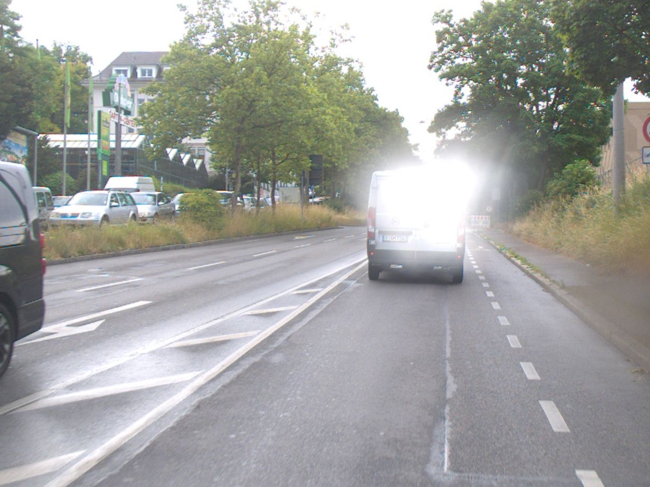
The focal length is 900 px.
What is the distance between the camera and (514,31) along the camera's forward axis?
5637 centimetres

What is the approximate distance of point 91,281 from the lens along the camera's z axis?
1743 cm

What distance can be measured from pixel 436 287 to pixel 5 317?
1036cm

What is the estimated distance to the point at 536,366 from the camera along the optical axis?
8.64 m

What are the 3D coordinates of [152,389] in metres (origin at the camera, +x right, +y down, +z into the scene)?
(-1.36, 1.10, 7.28)

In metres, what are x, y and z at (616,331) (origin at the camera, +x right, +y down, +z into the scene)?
(3.53, 1.02, 10.83)

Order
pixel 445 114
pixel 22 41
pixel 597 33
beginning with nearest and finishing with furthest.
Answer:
1. pixel 597 33
2. pixel 22 41
3. pixel 445 114

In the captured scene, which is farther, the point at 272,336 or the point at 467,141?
the point at 467,141

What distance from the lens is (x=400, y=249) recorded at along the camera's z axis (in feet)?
58.8

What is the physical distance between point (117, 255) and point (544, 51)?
3797 centimetres

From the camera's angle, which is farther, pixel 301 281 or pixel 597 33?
pixel 597 33

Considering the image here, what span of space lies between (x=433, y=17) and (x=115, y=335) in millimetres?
51654

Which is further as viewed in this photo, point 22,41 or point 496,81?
point 496,81

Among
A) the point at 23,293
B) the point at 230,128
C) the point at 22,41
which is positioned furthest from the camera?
the point at 22,41

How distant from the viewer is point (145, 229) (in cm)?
2967

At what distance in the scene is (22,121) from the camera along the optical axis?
151 ft

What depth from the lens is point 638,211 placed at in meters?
24.4

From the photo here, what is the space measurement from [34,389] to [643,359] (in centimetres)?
583

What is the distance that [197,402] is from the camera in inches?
271

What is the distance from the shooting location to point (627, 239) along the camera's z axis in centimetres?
2067

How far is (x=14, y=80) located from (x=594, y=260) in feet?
107

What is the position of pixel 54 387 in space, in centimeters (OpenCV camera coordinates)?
(-216, 110, 741)

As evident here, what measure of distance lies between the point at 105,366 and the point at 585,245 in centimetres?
1932
